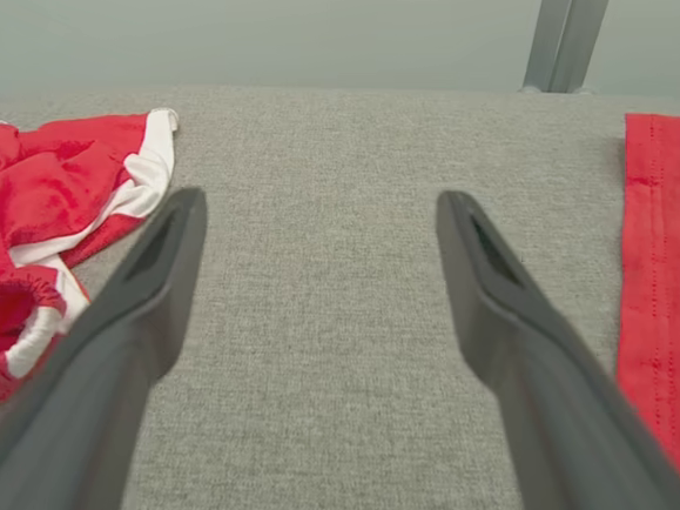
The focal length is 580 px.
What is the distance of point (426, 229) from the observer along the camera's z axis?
26.9cm

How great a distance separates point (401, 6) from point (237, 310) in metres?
0.525

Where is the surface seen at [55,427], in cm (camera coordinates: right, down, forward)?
(-3.2, 2.0, 6.5)

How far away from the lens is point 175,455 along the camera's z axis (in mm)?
186

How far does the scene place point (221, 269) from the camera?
24.5 cm

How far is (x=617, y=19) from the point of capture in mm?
653

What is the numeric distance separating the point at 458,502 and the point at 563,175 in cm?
19.0

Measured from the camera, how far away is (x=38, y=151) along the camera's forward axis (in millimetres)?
291

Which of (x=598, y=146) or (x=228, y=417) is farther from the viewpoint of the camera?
(x=598, y=146)

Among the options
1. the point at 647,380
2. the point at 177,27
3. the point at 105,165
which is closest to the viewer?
the point at 647,380

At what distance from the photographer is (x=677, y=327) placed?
0.741 ft

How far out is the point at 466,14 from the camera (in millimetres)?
647

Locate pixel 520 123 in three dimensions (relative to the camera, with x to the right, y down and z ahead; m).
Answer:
(0.113, -0.082, 0.360)

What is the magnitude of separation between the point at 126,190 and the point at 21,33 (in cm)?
54.2

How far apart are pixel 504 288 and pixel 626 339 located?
16.5 centimetres

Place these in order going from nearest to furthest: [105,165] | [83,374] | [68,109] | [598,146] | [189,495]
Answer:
[83,374]
[189,495]
[105,165]
[598,146]
[68,109]

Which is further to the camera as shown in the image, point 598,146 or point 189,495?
point 598,146

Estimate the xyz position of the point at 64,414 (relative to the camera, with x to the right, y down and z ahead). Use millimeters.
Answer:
(-32, 19, 67)

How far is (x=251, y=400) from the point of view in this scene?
0.201 meters

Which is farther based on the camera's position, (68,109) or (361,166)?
(68,109)

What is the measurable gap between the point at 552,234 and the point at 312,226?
0.358 feet

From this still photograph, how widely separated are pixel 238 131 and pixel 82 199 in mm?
115

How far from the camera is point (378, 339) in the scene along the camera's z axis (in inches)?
8.71
